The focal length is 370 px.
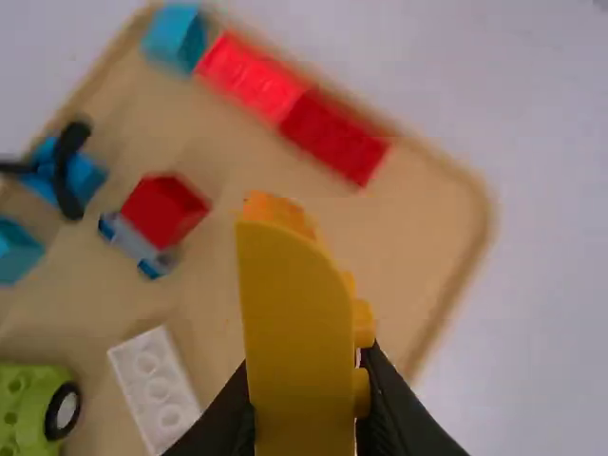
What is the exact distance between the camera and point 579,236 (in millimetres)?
247

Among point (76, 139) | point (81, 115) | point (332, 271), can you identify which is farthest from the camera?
point (81, 115)

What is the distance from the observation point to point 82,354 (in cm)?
21.5

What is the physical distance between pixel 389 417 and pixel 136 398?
0.615 ft

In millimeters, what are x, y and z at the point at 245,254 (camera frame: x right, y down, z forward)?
(-11, 4, 63)

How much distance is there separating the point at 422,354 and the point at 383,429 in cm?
17.6

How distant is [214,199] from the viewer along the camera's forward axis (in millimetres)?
230

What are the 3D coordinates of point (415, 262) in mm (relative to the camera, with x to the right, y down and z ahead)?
(65, 20, 234)

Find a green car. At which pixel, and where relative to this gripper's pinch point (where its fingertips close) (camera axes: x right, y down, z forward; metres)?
[28,409], offset (-0.141, 0.054, 0.088)

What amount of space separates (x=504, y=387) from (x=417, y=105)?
0.625 feet

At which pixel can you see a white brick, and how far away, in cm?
[154, 388], 20.3 cm

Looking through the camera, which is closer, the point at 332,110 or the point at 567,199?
the point at 332,110

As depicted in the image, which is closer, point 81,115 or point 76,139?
point 76,139

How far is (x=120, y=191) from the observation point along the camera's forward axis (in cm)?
22.6

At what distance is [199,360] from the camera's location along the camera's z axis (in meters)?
0.22

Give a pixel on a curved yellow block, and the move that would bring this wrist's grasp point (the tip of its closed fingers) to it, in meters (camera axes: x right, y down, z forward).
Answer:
(290,328), offset (-0.004, -0.017, -0.027)

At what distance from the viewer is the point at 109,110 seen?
23.1 centimetres

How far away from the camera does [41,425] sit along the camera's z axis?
0.18 metres

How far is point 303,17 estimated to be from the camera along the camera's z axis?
25.0cm

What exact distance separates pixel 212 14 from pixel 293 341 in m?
0.23
